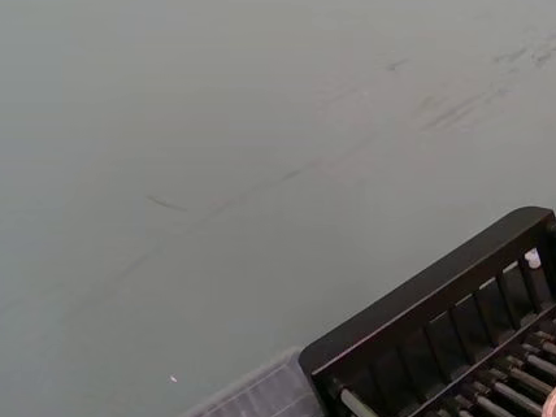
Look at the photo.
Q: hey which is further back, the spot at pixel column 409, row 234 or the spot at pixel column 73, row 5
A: The spot at pixel column 409, row 234.
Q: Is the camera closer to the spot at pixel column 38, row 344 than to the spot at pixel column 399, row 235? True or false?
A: True.
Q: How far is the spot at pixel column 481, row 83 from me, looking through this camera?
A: Approximately 497 mm.
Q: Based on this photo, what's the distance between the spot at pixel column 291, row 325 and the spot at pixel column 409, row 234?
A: Approximately 148 mm.
